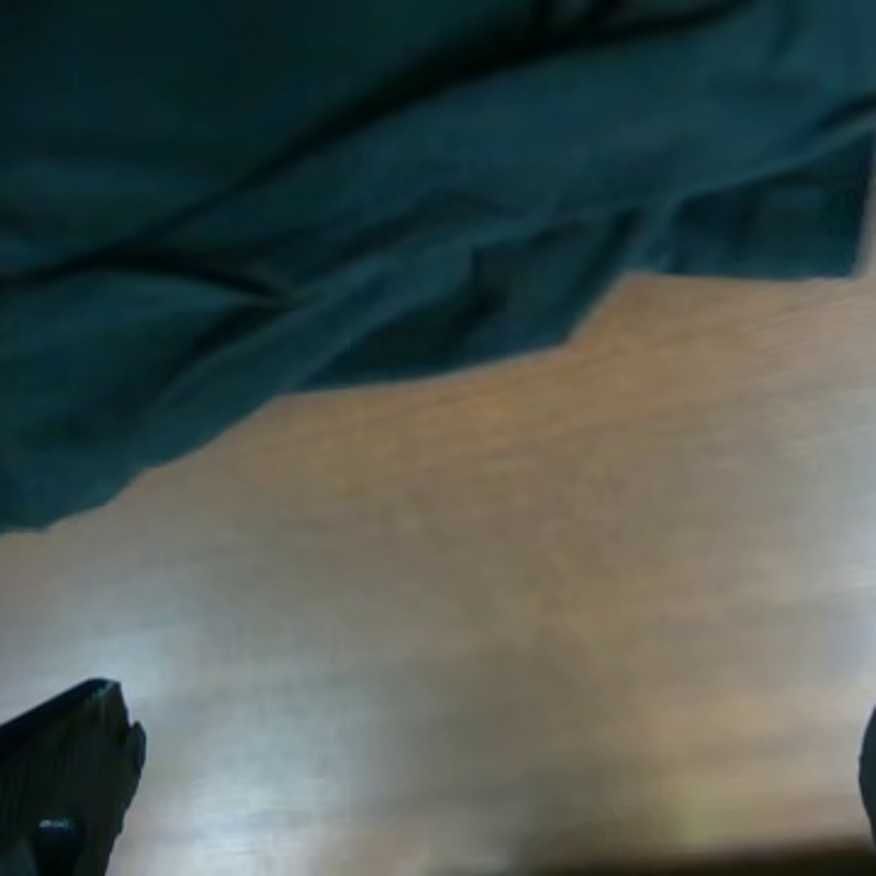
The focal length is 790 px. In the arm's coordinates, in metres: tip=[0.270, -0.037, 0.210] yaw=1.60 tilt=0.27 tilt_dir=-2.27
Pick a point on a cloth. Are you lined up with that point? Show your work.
Cloth: pixel (113, 217)
Spot straight below the gripper: (619, 387)
Offset right in the picture ≈ -0.210 m
Offset up in the picture ≈ 0.065 m
Picture right, in the arm's axes = (cos(yaw), sin(yaw)) = (cos(1.60), sin(1.60)) = (-0.029, 1.000)
Picture up, in the arm's axes = (-sin(yaw), cos(yaw)) = (-1.000, -0.029)
Move = offset right · picture right + offset up · picture up = -0.210 · (-0.029, 1.000) + 0.065 · (-1.000, -0.029) = (-0.059, -0.212) m
Target = tip + move = (0.270, -0.037) + (-0.059, -0.212) = (0.211, -0.249) m
Length of the move = √((-0.059)² + (-0.212)²) = 0.220 m
Lined up (within 0.02 m)? 0.220 ≥ 0.02, so no
